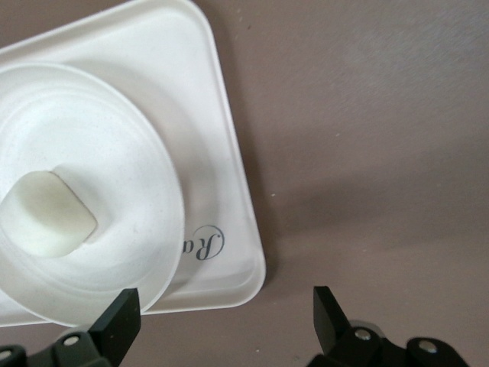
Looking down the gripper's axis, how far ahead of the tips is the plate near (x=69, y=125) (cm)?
7.2 centimeters
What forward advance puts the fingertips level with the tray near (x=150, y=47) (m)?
0.052 meters
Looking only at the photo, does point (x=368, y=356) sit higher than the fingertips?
no
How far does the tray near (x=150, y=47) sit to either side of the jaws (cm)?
5.3 centimeters to the left
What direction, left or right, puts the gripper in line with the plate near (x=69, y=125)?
left
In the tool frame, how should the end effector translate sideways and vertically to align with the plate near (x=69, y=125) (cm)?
12.3 centimeters to the left and 9.7 centimeters up
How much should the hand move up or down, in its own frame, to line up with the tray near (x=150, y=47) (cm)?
14.7 centimeters up
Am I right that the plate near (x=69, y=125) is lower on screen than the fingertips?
no
